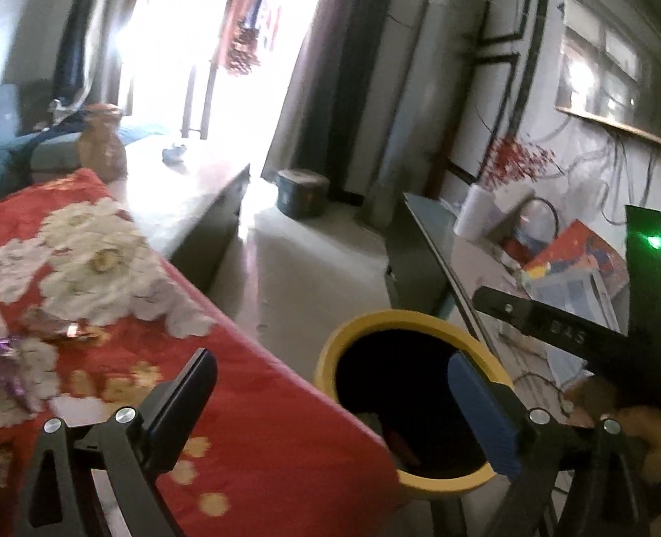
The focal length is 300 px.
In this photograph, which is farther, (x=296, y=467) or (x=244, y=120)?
(x=244, y=120)

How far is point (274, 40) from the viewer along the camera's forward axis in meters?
2.060

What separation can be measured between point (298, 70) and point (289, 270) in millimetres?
1281

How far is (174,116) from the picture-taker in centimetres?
200.9

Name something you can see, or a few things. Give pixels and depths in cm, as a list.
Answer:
- yellow bin (335, 357): 32.6 cm

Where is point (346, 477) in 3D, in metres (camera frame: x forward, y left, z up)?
(0.155, -0.010, -0.133)

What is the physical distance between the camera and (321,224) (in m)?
1.807

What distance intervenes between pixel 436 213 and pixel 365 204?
0.819m

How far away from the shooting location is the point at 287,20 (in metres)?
1.950

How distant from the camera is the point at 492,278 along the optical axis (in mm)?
763

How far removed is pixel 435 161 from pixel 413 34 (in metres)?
0.854

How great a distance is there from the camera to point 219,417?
173mm

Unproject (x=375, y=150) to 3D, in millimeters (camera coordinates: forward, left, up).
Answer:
(1872, -300, 789)

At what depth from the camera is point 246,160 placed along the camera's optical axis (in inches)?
50.41

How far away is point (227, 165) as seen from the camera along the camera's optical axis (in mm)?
1145

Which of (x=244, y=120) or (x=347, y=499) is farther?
(x=244, y=120)

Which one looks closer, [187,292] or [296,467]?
[296,467]

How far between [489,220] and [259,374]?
1.062 metres
